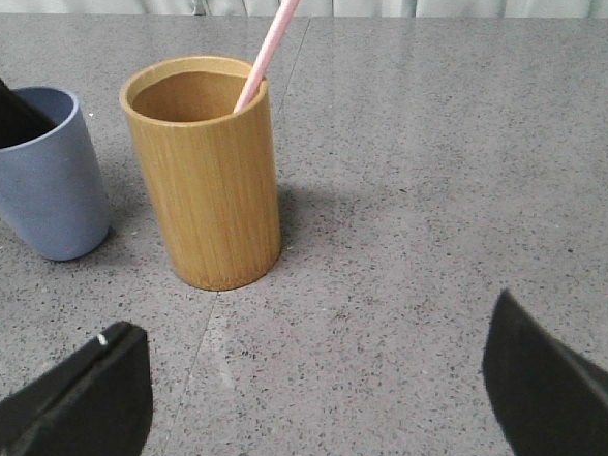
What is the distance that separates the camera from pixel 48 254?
0.364 meters

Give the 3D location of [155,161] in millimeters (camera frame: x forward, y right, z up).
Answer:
(278, -81, 36)

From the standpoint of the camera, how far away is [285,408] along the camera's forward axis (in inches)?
11.16

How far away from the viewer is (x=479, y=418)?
275 mm

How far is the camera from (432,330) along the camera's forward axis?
0.316m

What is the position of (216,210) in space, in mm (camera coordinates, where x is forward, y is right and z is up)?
(296, -51, 10)

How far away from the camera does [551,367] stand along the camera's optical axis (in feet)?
0.290

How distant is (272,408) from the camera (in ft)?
0.931

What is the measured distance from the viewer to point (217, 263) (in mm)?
325

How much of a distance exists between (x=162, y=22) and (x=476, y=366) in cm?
61.0

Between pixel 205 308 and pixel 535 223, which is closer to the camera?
pixel 205 308

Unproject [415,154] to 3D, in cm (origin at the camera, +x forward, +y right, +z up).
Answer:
(44.9, 9.8, 6.5)

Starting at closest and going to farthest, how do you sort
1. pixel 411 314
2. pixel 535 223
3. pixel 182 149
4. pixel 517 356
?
1. pixel 517 356
2. pixel 182 149
3. pixel 411 314
4. pixel 535 223

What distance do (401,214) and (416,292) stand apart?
0.249 feet

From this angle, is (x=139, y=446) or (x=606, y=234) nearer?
(x=139, y=446)

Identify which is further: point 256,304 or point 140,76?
point 256,304

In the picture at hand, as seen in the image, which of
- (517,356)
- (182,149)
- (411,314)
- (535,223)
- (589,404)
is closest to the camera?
(589,404)

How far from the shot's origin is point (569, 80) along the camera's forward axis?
1.744 ft

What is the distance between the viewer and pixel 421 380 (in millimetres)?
292

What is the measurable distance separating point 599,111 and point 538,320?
10.78 inches

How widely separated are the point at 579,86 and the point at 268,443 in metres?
0.468

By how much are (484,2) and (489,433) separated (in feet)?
1.851

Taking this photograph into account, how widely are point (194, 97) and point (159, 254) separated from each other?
0.118 m
